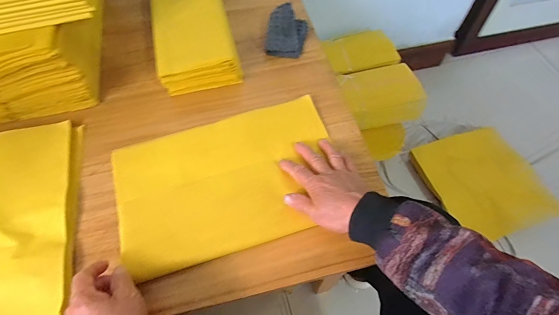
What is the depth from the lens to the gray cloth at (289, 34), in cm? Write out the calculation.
Opposite edges: (286, 2), (286, 58)
True span across the line of sight ≈ 10.2 cm
Span in pixels = 58 − 2 = 56 px
Focal length ≈ 330 px
Distance from the camera = focal length × true span ÷ span in pixels = 330 × 10.2 ÷ 56 = 60.1 cm
